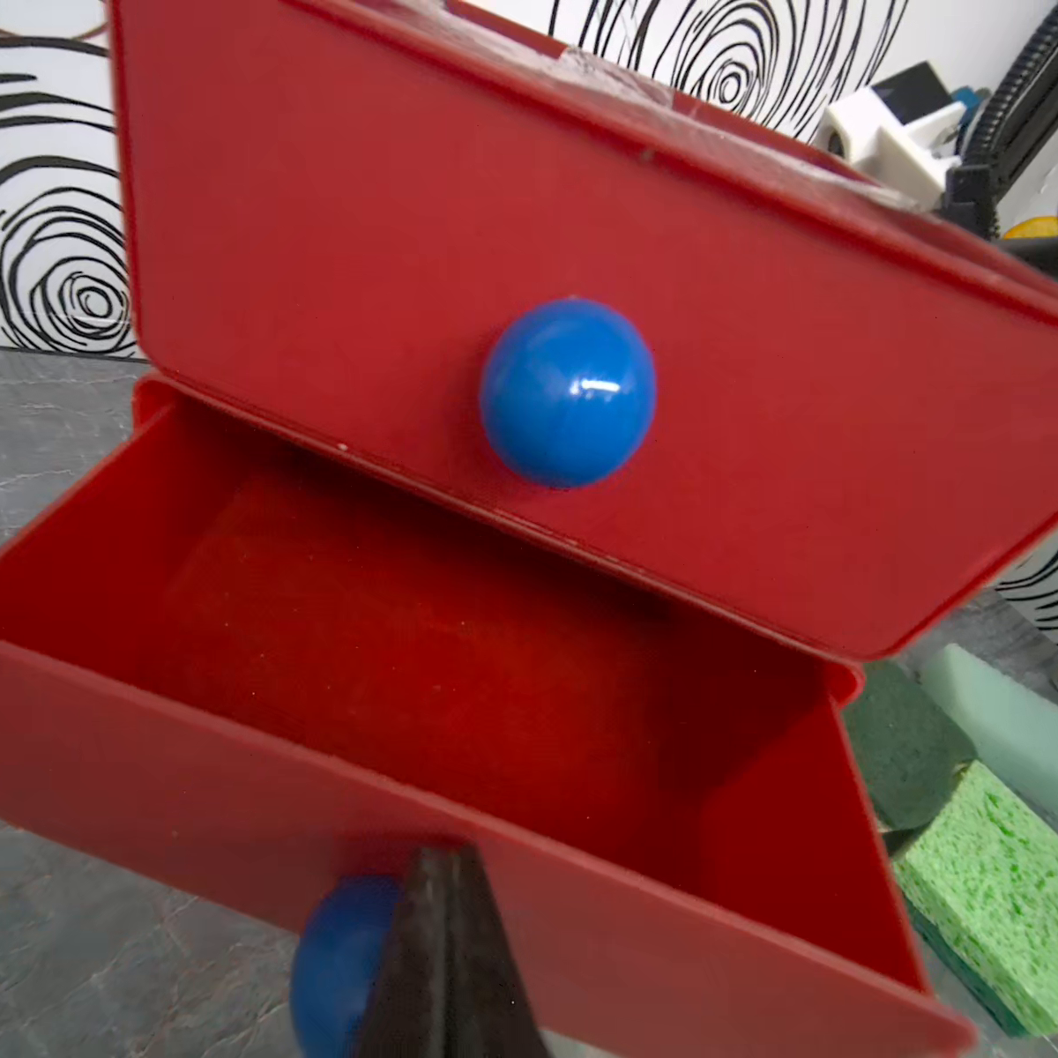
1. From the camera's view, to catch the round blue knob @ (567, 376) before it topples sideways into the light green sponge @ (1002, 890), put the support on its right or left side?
right
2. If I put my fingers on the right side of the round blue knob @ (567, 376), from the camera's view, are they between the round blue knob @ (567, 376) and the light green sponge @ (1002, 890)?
yes
